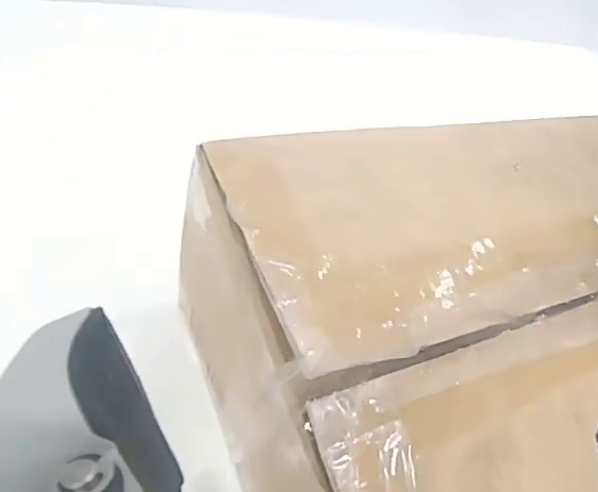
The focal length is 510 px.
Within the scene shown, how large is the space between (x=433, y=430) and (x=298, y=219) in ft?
0.322

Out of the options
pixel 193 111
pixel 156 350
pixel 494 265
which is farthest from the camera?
pixel 193 111

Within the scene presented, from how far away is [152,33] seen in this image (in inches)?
19.02

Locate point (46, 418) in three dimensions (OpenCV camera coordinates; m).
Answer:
(-0.038, 0.026, 0.080)

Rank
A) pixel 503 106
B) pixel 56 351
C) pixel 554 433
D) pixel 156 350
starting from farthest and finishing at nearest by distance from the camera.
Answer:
pixel 503 106 → pixel 156 350 → pixel 554 433 → pixel 56 351

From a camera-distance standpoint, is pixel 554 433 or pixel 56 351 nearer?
pixel 56 351

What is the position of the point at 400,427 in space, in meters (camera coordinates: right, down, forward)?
(0.036, 0.066, 0.176)

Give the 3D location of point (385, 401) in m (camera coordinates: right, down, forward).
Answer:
(0.031, 0.056, 0.180)

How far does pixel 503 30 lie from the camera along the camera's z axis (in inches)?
73.40

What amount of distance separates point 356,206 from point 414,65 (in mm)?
400

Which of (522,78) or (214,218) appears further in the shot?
(522,78)

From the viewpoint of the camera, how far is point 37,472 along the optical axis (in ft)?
0.249

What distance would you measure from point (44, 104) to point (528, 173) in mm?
347

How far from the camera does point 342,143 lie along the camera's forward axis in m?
0.243

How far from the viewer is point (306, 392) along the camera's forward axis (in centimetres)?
17.6

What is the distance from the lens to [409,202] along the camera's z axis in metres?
0.234

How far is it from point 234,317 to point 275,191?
0.056 metres

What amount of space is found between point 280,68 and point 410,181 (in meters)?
0.303

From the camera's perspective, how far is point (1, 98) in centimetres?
41.2

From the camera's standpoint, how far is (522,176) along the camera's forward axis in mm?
268

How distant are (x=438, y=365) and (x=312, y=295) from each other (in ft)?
0.186

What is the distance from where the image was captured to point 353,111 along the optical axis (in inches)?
19.88

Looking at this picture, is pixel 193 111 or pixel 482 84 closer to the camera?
pixel 193 111
